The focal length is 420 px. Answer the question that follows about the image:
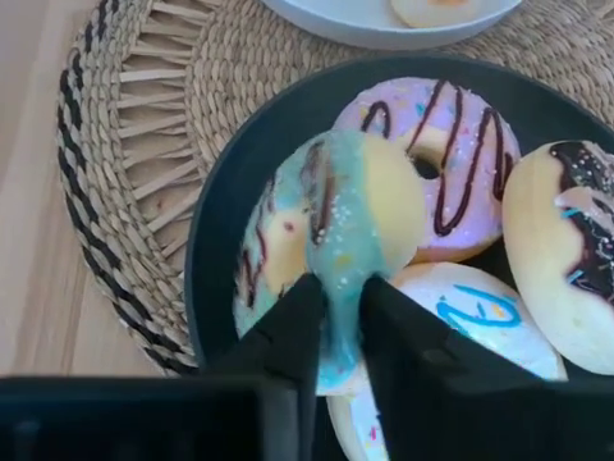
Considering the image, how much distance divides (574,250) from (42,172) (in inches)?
8.76

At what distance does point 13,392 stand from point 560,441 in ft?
0.155

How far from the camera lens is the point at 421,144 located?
0.171 m

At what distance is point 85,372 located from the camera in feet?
0.548

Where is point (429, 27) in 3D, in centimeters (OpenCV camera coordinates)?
(6.4, -10.6, 21.5)

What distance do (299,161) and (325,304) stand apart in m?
0.054

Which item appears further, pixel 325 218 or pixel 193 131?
pixel 193 131

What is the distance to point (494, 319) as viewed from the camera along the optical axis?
0.456 ft

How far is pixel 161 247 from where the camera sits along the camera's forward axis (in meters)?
0.184

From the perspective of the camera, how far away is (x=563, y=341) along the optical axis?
0.417 ft

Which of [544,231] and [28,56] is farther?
[28,56]

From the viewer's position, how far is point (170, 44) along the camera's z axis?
0.228 meters

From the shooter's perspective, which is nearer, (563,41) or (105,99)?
(105,99)

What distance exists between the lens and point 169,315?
0.565ft

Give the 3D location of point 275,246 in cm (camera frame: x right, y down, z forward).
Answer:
(-1.0, 0.5, 13.1)

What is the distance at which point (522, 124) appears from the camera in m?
0.194

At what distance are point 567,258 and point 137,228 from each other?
166 millimetres

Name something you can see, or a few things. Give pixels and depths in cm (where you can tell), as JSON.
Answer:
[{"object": "black plate", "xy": [209, 231], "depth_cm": 16.0}, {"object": "pink donut", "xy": [445, 142], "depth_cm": 17.0}, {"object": "orange donut", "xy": [439, 12]}]
